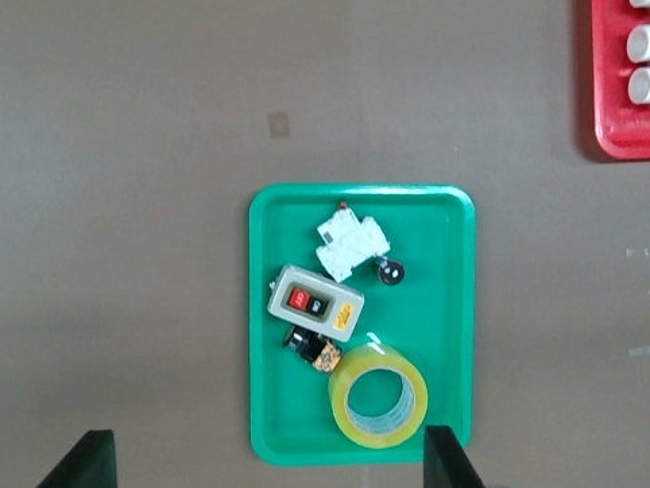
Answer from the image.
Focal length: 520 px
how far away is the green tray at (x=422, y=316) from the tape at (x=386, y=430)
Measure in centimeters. The straight-line distance between the tape at (x=386, y=430) and the green tray at (x=422, y=316) is 14.3 cm.
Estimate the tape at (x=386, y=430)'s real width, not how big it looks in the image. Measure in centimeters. The breadth of the tape at (x=386, y=430) is about 11.9 cm.
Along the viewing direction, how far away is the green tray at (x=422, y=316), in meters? The estimated depth of the green tray at (x=422, y=316) from the camera is 0.642 m.
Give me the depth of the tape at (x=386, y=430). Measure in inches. From where the picture was taken, the tape at (x=386, y=430) is about 24.2 in away.
